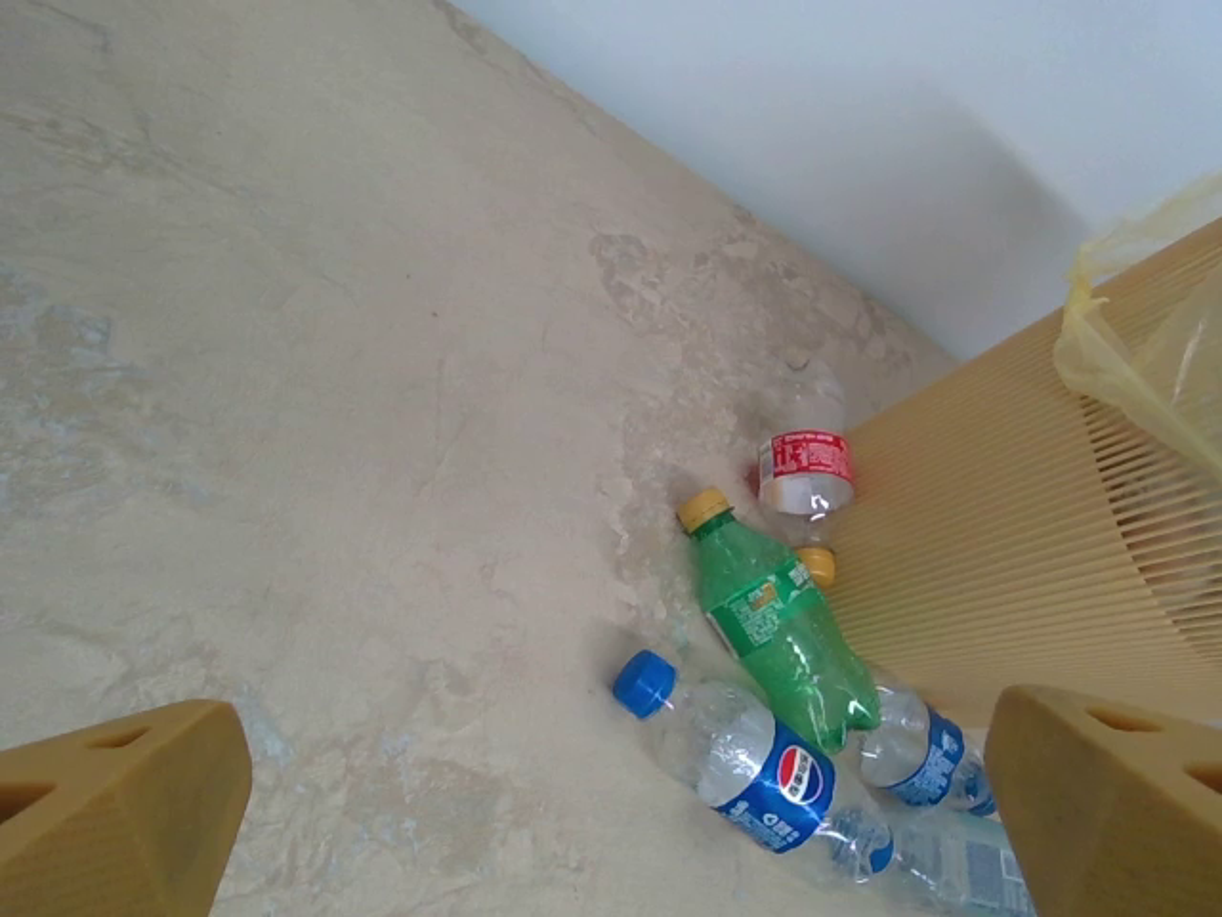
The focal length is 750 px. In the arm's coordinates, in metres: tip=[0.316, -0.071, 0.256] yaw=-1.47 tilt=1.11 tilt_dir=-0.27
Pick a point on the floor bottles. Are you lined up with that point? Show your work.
Floor bottles: pixel (772, 631)
Where the gripper would land, going straight down: (200, 823)
Error right in the picture ≈ 0.255 m
Error up in the picture ≈ 0.106 m
Picture right, in the arm's axes = (cos(yaw), sin(yaw)) = (cos(-1.47), sin(-1.47)) = (0.101, -0.995)
Picture up, in the arm's axes = (-sin(yaw), cos(yaw)) = (0.995, 0.101)
Move = error right × picture right + error up × picture up = 0.255 × (0.101, -0.995) + 0.106 × (0.995, 0.101) = (0.131, -0.243) m
Goal = tip + move = (0.316, -0.071) + (0.131, -0.243) = (0.447, -0.314) m
Length of the move = √(0.131² + (-0.243)²) = 0.276 m
Lined up (within 0.02 m)? 0.276 ≥ 0.02, so no
